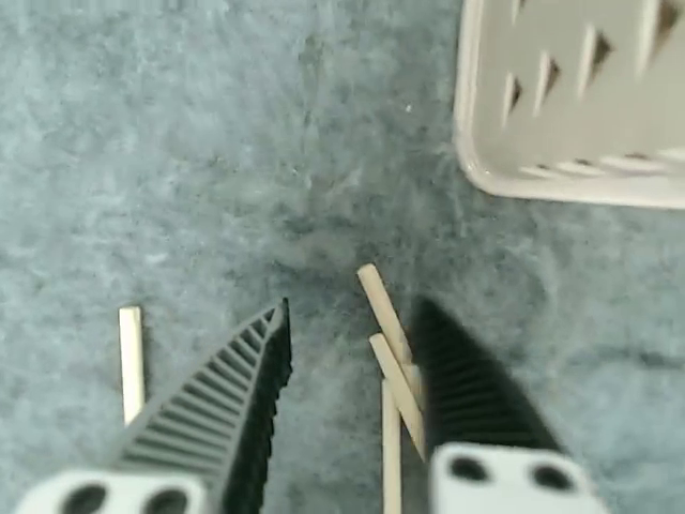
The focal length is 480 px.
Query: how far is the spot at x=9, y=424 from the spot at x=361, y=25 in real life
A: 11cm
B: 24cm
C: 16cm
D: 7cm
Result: C
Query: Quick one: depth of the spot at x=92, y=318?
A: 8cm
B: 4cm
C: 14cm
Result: C
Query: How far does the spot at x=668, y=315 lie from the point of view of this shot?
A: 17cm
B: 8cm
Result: A
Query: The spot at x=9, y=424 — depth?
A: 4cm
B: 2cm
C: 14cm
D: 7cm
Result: C
